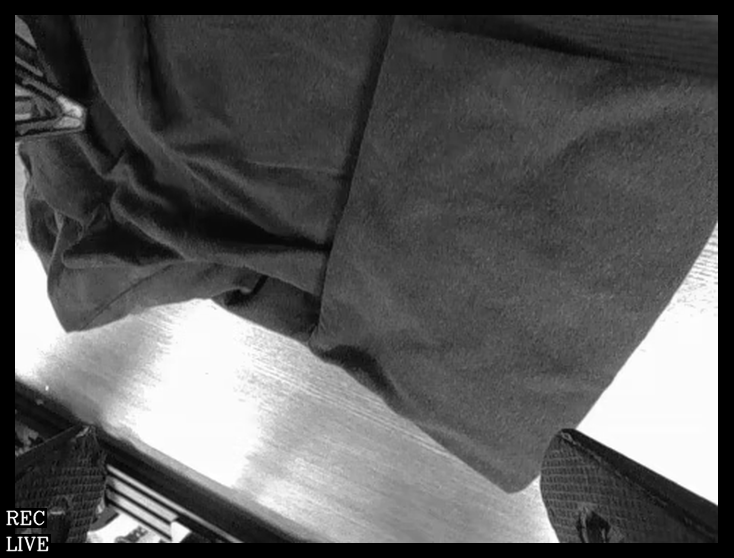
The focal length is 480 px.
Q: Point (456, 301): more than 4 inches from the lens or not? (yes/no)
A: yes
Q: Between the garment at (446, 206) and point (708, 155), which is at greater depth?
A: It's the garment at (446, 206).
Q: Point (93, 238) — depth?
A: Maybe 11.3 inches.
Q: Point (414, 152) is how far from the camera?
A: About 8.6 inches from the camera.
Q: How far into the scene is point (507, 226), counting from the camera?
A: That's 8.4 inches.
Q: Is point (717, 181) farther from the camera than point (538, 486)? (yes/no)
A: no
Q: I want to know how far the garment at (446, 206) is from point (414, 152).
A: Approximately 1.1 inches.
